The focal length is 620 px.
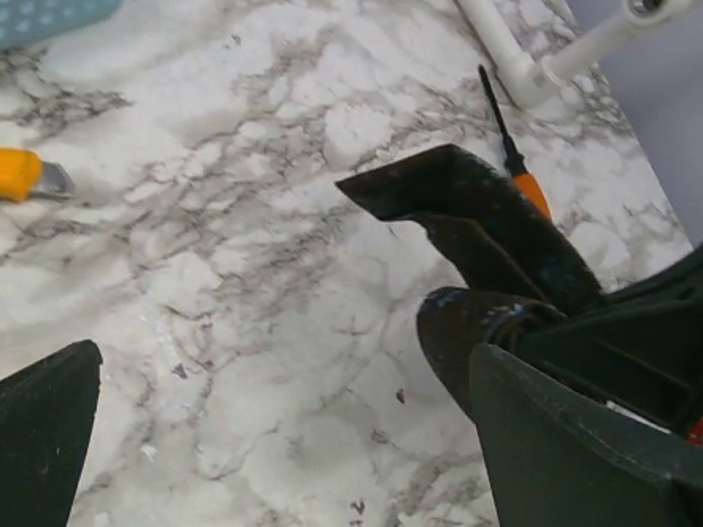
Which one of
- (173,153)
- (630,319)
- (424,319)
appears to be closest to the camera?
(630,319)

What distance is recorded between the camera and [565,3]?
0.74m

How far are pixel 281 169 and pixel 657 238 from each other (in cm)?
43.9

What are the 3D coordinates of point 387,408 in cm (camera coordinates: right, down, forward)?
(2.3, 9.5, 40.9)

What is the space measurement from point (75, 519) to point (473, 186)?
24.8 cm

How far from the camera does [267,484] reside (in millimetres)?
347

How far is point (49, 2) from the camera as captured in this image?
33.2 cm

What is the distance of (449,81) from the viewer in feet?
1.85

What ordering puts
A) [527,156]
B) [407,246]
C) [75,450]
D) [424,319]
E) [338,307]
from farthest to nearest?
[527,156]
[407,246]
[338,307]
[424,319]
[75,450]

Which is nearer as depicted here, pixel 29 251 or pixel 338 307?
pixel 29 251

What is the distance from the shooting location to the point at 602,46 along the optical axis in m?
0.53

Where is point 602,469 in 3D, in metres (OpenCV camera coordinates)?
(0.033, 0.027, 0.084)

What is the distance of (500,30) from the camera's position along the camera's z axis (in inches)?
23.22

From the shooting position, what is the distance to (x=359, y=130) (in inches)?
18.93

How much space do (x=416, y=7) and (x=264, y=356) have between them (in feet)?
1.21

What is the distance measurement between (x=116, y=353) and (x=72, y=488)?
208mm

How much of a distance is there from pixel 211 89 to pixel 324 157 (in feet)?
0.30

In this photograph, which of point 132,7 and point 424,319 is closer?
point 424,319

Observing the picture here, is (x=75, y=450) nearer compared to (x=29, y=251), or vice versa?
(x=75, y=450)

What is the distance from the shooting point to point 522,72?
0.58 metres

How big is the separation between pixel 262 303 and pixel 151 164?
0.11 metres

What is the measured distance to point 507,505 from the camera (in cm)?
12.4

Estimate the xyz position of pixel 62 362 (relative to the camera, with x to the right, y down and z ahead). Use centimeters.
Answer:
(-6.0, 2.1, 12.5)
